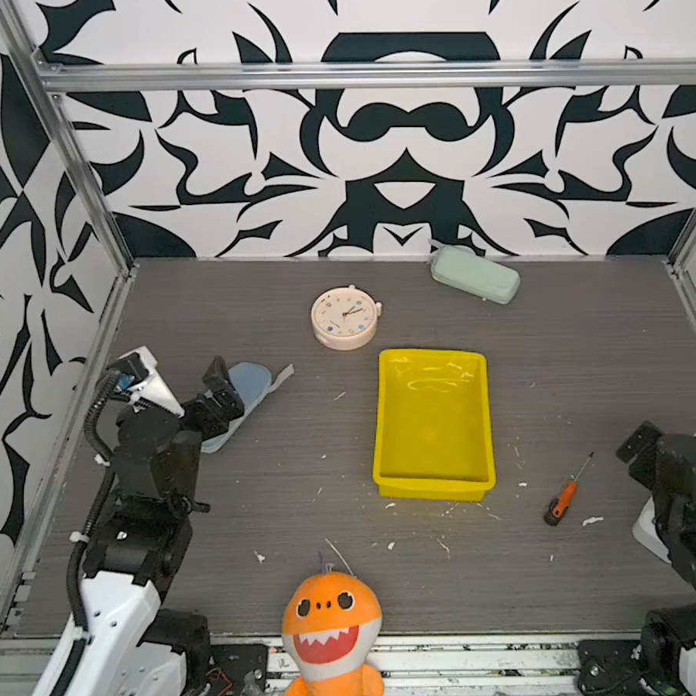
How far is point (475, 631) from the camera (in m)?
0.790
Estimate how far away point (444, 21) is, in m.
0.909
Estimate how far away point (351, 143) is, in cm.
107.4
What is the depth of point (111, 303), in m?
1.233
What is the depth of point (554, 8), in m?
0.893
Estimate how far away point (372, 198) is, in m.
1.163
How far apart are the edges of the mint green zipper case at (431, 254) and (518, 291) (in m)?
0.193
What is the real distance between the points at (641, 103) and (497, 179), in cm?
27.5
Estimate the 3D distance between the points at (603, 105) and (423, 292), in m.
0.464
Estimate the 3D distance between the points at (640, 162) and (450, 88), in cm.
40.2
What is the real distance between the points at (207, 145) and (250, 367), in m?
0.414
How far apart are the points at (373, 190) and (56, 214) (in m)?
0.577
